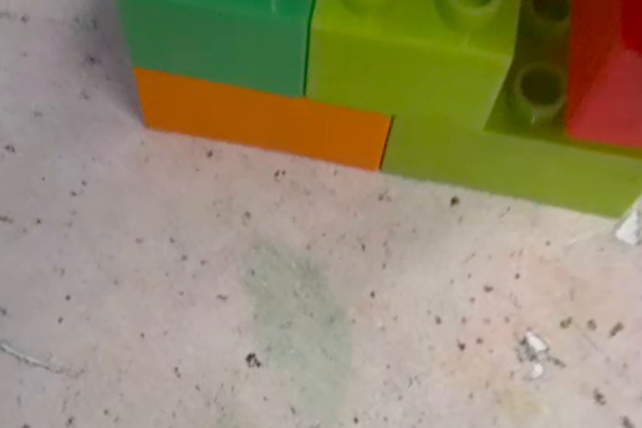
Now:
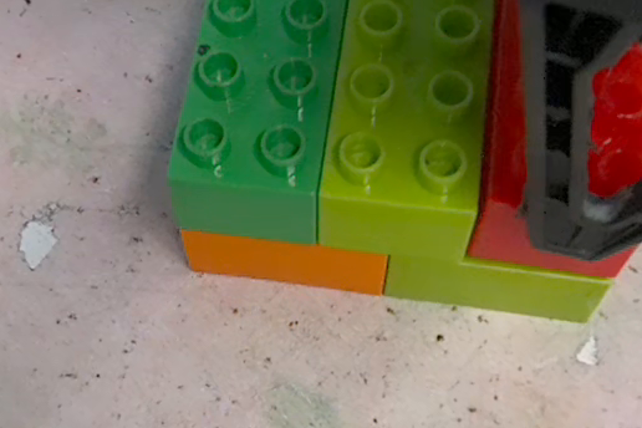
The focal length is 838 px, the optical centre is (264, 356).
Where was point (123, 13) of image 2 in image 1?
out of view
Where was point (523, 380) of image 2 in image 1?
[550, 257]
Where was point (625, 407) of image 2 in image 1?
out of view
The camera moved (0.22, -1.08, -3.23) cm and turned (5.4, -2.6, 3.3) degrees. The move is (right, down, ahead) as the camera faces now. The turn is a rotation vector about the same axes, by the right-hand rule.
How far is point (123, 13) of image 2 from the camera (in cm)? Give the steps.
Match in image 1: out of view, so can't triangulate
Depth ≈ 23.2 cm
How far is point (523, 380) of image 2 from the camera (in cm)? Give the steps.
Match in image 1: (550, 257)
Lens distortion: small, but non-square pixels can throw off triangulation
Depth ≈ 18.8 cm
